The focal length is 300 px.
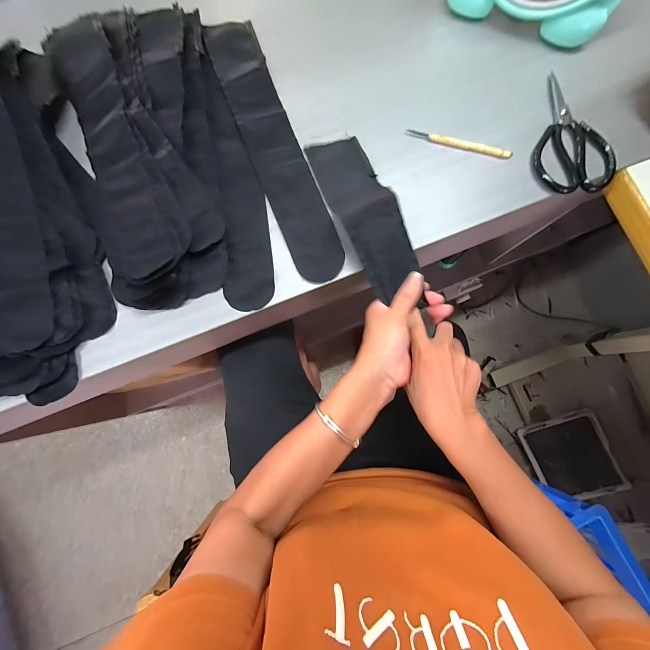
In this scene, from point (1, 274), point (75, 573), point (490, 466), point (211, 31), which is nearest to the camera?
point (490, 466)

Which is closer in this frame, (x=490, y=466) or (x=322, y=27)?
(x=490, y=466)

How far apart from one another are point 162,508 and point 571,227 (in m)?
1.562

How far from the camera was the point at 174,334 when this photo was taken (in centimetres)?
37.2

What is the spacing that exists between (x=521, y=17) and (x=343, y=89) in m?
0.268

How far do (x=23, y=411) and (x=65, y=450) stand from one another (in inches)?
27.48

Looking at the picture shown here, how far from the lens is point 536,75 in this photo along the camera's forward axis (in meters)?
0.430

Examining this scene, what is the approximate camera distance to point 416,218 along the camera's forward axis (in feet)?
1.313

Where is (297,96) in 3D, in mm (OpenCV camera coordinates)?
(-41, -337, 437)

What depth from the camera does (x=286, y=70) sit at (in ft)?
1.440

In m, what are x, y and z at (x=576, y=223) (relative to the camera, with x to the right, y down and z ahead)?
(0.750, -0.303, 0.883)

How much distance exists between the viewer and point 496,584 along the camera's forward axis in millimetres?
236

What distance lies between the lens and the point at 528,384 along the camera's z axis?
1.016m

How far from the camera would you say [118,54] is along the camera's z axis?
409mm

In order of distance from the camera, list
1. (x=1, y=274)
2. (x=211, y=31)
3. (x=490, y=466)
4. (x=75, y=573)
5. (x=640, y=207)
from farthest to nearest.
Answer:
1. (x=75, y=573)
2. (x=211, y=31)
3. (x=640, y=207)
4. (x=1, y=274)
5. (x=490, y=466)

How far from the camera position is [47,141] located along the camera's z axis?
1.234 feet

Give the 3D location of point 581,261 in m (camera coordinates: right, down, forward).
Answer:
(0.877, -0.217, 1.013)

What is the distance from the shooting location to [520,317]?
3.629 feet

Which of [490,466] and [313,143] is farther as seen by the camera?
[313,143]

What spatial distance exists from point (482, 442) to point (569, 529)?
12.0 cm

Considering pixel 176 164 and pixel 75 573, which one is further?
pixel 75 573

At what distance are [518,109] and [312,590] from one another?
2.025ft

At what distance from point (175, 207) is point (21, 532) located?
1.278 m
